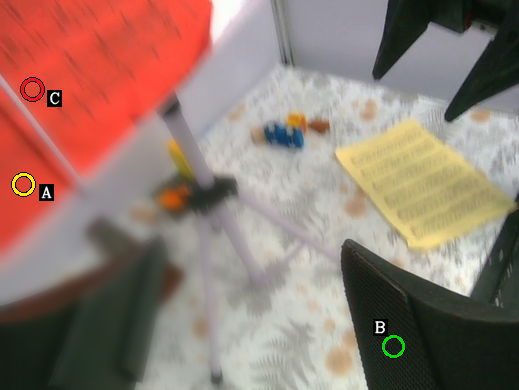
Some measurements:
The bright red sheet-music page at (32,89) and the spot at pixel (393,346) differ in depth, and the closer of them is the spot at pixel (393,346).
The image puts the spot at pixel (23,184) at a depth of 16.7 cm.
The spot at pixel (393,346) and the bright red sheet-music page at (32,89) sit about 19.4 cm from each other.
